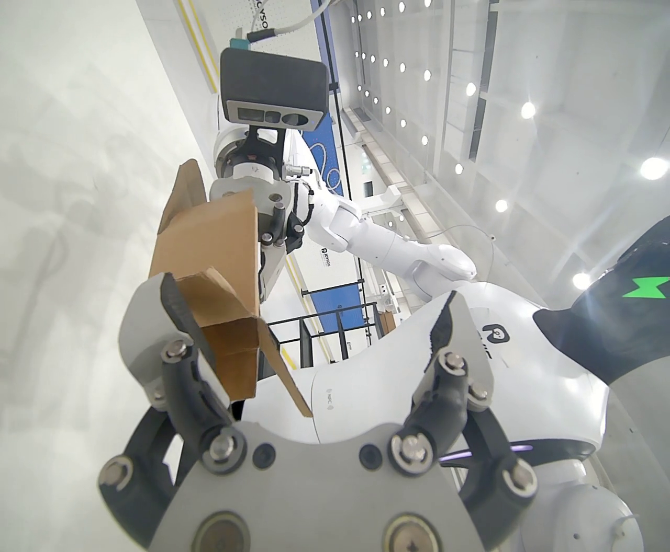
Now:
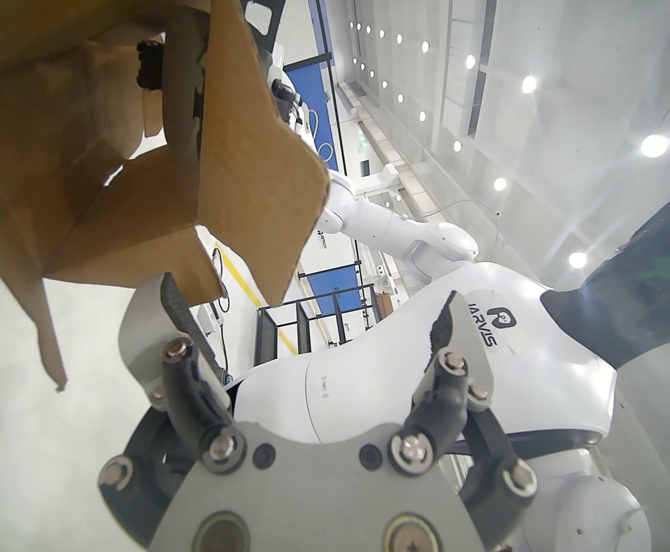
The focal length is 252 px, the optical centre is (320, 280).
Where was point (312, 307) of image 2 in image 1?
[315, 325]
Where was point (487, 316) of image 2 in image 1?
[483, 332]
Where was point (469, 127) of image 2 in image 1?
[470, 151]
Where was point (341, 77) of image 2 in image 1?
[346, 103]
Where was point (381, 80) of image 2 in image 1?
[385, 106]
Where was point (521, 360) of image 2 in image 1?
[514, 373]
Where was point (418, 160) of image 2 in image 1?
[420, 182]
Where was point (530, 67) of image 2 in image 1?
[529, 94]
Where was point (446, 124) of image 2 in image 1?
[447, 148]
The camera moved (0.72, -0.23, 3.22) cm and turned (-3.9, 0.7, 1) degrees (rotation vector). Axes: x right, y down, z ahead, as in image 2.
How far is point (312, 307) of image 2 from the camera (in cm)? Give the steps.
Same point in image 1: (315, 325)
Lens distortion: small
Corrected for the turn = (315, 325) rotated by (3.9, -0.7, -1) degrees = (313, 308)
Disparity in x = 313 - 312 = 1 px, too small to triangulate
Depth ≈ 355.4 cm
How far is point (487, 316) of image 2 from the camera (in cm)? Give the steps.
Same point in image 1: (483, 332)
Lens distortion: small
Corrected for the turn = (483, 332) rotated by (3.9, -0.7, -1) degrees = (478, 311)
Disparity in x = 478 - 487 = -9 px, too small to triangulate
Depth ≈ 33.1 cm
